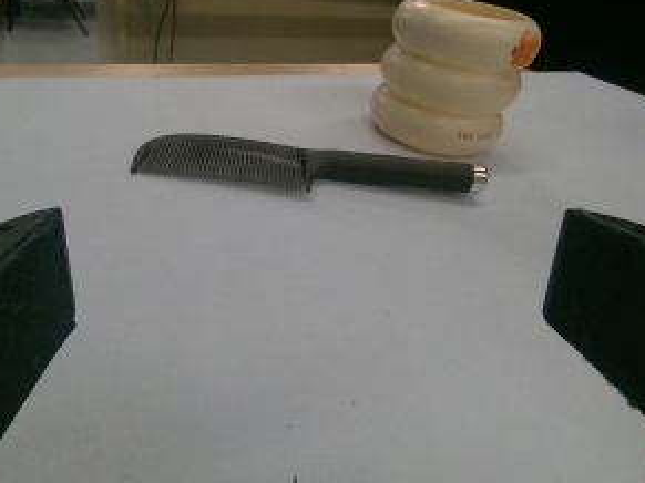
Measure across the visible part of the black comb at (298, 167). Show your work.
Physical span ≈ 21.9 cm
Edges: (138, 149), (481, 188)
Apparent span = √((481 − 138)² + (188 − 149)²) = 345 px
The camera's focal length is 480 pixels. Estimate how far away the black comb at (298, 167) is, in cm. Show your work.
Depth = focal length × physical span ÷ apparent span = 480 × 21.9 ÷ 345 = 30.5 cm
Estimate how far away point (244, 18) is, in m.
1.571
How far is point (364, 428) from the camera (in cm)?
16.0
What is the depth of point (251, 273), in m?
0.219
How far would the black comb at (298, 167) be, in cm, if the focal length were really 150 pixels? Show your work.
Depth = focal length × physical span ÷ apparent span = 150 × 21.9 ÷ 345 = 9.5 cm
